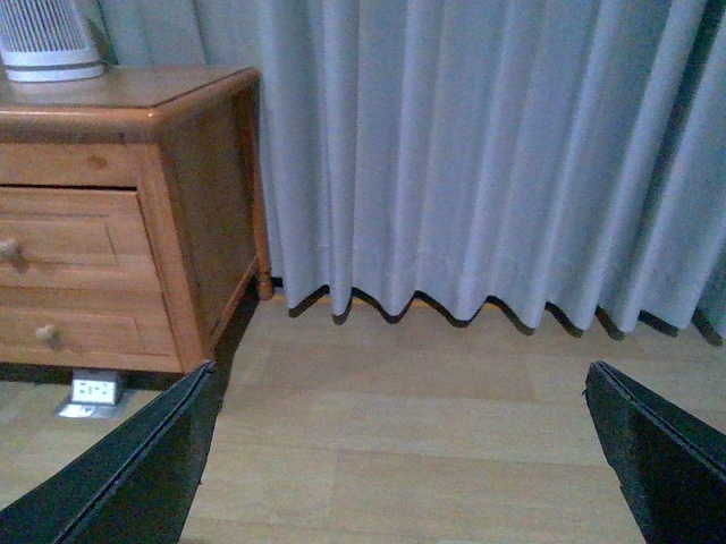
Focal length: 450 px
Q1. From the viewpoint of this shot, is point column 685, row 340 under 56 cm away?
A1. No.

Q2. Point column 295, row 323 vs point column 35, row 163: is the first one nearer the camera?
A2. No.

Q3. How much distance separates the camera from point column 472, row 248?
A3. 88.1 cm.

